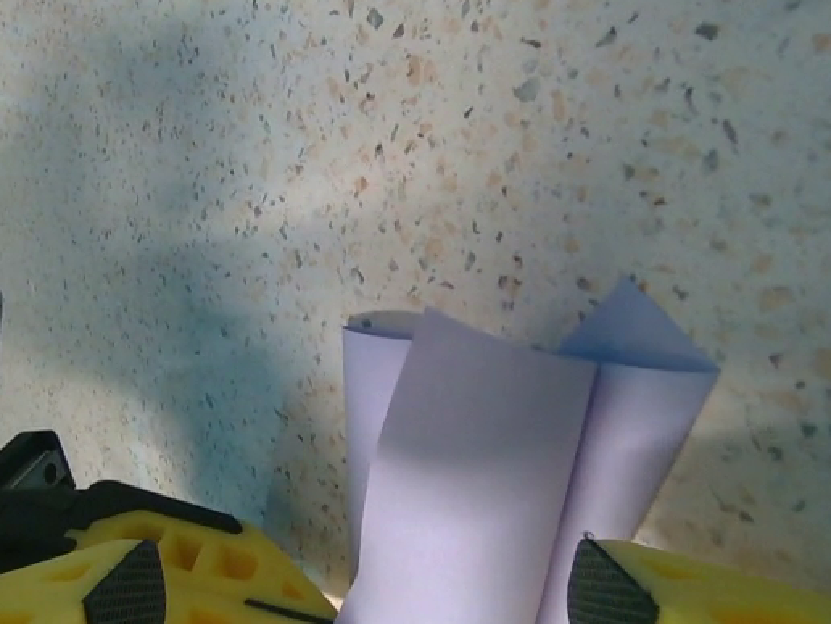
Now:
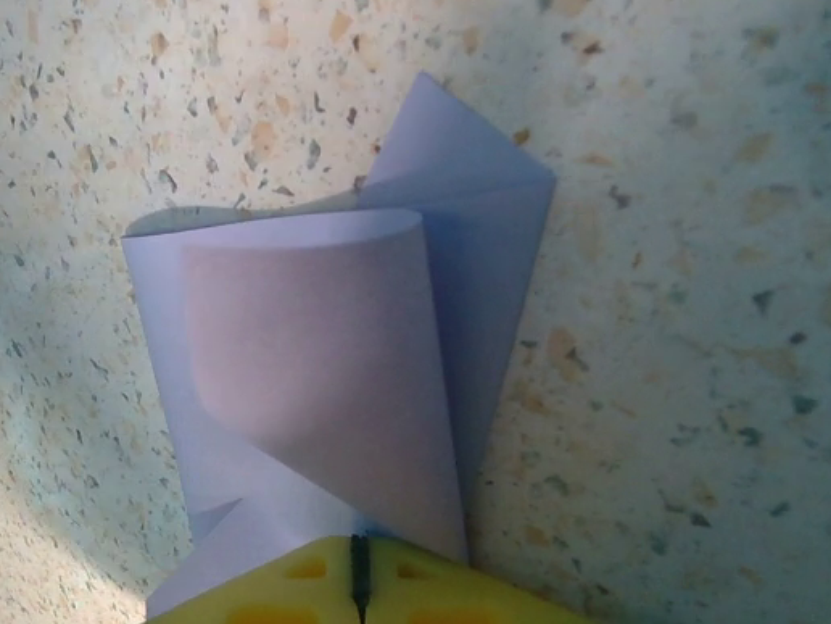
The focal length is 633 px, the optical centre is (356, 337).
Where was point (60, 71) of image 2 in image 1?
[281, 198]
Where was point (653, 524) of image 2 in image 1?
[712, 522]
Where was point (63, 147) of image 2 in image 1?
[275, 250]
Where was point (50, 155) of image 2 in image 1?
[264, 255]
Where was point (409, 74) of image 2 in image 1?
[540, 212]
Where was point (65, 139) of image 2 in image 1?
[277, 245]
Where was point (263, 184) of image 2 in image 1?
[431, 280]
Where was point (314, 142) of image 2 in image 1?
[471, 252]
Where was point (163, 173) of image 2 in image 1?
[354, 270]
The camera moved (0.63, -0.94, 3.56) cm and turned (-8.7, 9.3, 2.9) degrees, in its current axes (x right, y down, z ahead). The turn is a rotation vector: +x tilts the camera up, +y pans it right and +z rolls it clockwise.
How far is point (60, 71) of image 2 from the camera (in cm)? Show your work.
Match in image 1: (281, 198)
Lens distortion: small
With the camera's turn undone = (281, 198) rotated by (8.7, -9.3, -2.9) degrees = (157, 93)
Shift in x = 157 - 60 = 97 px
Pixels from centre = 157 - 356 = -199 px
Depth = (focal length · move right - pixels from centre · move ahead) / shift = (633 · 0.63 - (-199) · 3.56) / 97 = (398.79 - (-708.44)) / 97 = 1107.23 / 97 = 11.4 cm
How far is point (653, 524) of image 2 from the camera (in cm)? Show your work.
Match in image 1: (712, 522)
Lens distortion: small
With the camera's turn undone = (712, 522) rotated by (8.7, -9.3, -2.9) degrees = (585, 398)
Shift in y = 398 - 524 = -126 px
Pixels from centre = 398 - 337 = 61 px
Depth = (focal length · move down - pixels from centre · move ahead) / shift = (633 · (-0.94) - 61 · 3.56) / (-126) = (-595.02 - 217.16) / (-126) = -812.18 / (-126) = 6.4 cm
